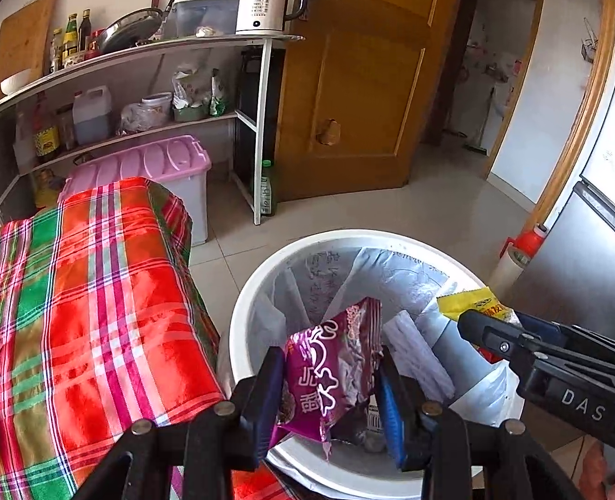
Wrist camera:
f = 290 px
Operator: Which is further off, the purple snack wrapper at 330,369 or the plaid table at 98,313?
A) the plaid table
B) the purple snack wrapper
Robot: A
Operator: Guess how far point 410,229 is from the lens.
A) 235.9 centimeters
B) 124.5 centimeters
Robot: B
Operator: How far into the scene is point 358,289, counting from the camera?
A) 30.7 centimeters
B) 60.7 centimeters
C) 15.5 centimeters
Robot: A
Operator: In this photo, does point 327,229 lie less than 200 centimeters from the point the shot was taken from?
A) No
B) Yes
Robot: B
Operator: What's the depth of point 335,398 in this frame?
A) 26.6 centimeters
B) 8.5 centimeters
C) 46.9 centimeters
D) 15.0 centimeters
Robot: B
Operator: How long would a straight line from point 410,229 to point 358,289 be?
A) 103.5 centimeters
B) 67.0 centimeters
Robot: A
